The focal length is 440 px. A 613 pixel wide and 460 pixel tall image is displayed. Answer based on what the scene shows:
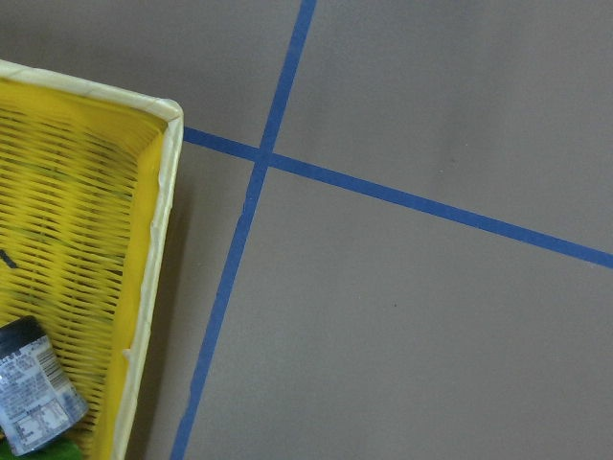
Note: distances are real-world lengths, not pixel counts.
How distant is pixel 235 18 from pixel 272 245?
0.164m

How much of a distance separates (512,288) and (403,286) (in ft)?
0.281

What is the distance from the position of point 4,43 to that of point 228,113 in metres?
0.162

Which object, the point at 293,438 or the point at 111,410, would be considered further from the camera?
the point at 293,438

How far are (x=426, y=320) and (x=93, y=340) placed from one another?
0.802ft

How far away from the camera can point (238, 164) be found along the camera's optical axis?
0.321m

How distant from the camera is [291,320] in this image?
0.332 metres

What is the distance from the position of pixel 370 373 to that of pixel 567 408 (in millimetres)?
163

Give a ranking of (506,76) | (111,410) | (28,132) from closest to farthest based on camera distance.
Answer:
(111,410) < (28,132) < (506,76)

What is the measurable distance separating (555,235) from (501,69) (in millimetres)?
132

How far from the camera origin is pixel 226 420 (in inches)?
13.17

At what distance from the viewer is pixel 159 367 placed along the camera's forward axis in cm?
32.7

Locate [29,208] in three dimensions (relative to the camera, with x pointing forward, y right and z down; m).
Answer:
(0.304, -0.191, -0.014)

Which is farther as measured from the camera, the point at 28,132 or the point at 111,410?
the point at 28,132

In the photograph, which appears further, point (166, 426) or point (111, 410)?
point (166, 426)

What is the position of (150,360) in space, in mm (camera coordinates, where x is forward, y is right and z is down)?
(326, -115, 98)

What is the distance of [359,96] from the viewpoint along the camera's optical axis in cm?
32.2

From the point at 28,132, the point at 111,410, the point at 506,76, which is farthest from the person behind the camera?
the point at 506,76

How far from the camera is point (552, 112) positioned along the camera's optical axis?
331mm

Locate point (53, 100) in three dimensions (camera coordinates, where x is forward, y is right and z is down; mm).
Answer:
(254, -146, -74)

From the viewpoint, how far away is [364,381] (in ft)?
1.116

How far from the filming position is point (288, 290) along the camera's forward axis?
1.083 feet

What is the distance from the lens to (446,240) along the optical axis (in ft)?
1.099
